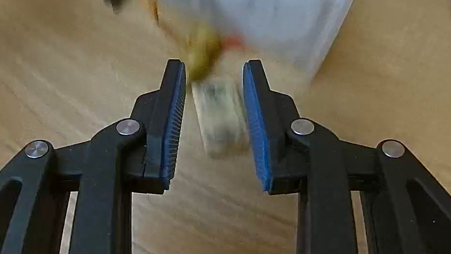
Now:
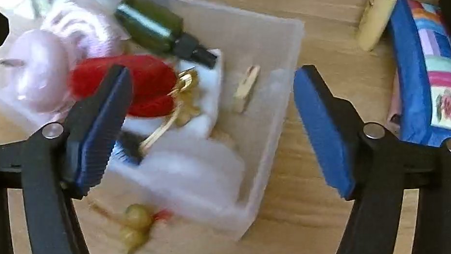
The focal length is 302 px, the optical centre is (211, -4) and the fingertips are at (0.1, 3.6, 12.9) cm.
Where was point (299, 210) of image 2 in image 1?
[373, 56]
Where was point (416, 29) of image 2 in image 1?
out of view
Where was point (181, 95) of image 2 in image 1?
out of view
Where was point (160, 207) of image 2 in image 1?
[229, 33]
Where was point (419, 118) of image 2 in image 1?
out of view
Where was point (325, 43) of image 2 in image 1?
out of view
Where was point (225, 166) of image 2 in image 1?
out of view
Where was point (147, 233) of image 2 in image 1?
[213, 58]
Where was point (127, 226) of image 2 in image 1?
[191, 45]
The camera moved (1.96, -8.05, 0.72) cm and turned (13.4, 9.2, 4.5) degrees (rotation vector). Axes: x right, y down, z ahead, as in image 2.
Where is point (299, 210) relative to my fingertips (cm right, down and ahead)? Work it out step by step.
In image 1: (373, 56)
Lens distortion: too large to triangulate
Estimated depth ≈ 17.4 cm
Right of the camera ≈ 6.5 cm
Down from the camera ≈ 15.8 cm
Offset = (right, down, depth) − fingertips = (6.5, 15.8, 17.4) − (0.1, 3.6, 12.9) = (6.4, 12.2, 4.5) cm
Between the fingers? no
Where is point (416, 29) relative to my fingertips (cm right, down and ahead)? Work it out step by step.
In image 1: out of view, so can't triangulate
Estimated depth ≈ 24.5 cm
Right of the camera ≈ 20.1 cm
Down from the camera ≈ 3.3 cm
Offset = (right, down, depth) − fingertips = (20.1, 3.3, 24.5) − (0.1, 3.6, 12.9) = (20.0, -0.3, 11.6) cm
Between the fingers? no
